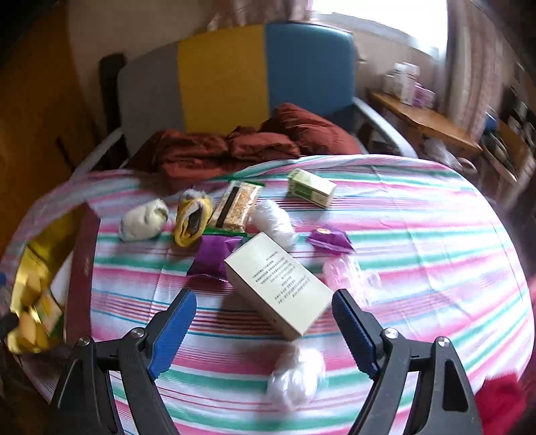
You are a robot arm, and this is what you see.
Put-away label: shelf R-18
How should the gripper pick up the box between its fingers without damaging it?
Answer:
Grip its sides gently, without crushing it.
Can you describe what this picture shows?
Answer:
A black two-fingered gripper reaches over a bed with a striped cover, where a box and several small colourful packages and wrapped items are scattered, with an open container on the left and a multicoloured headboard behind.
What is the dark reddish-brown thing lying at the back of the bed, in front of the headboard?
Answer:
A crumpled blanket or cloth
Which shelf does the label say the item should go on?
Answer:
Shelf R-18
